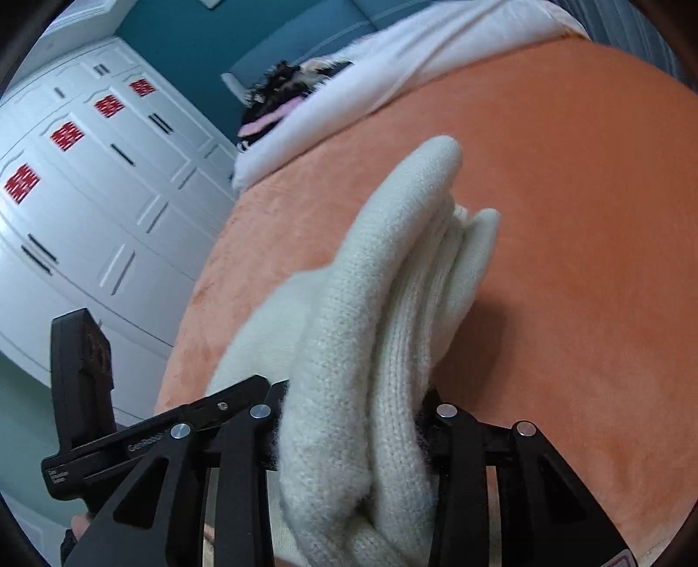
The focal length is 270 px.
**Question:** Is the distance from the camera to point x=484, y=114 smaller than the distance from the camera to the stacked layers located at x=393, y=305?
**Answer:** No

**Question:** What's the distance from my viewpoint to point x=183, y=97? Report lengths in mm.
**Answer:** 1359 mm

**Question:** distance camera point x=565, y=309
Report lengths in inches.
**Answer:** 6.7 in

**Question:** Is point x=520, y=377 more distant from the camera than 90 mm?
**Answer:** Yes

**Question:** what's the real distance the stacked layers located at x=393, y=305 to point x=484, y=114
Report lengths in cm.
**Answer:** 50.8 cm

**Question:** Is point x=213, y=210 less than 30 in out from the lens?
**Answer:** No

